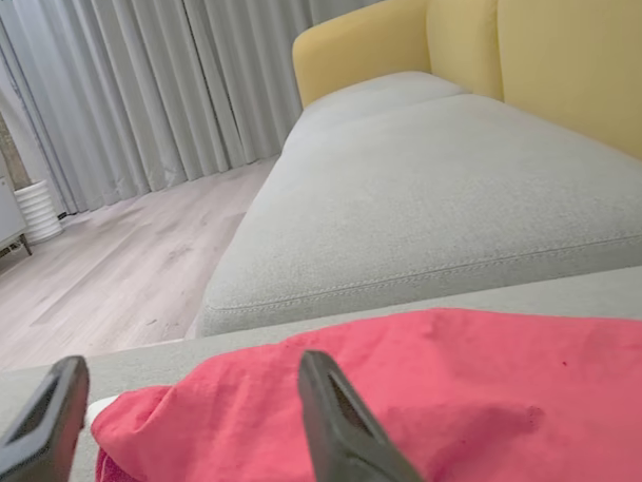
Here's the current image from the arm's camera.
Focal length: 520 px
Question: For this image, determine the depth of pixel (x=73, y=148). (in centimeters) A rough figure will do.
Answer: 376 cm, roughly.

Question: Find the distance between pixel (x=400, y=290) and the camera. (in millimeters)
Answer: 582 mm from the camera.

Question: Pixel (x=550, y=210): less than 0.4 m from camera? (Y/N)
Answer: N

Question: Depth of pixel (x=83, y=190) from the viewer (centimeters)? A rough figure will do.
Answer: It's 385 cm away.

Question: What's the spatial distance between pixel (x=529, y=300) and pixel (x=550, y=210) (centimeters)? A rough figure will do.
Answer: It's about 25 cm.

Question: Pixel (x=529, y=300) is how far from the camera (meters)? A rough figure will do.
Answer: It's 0.40 m away.

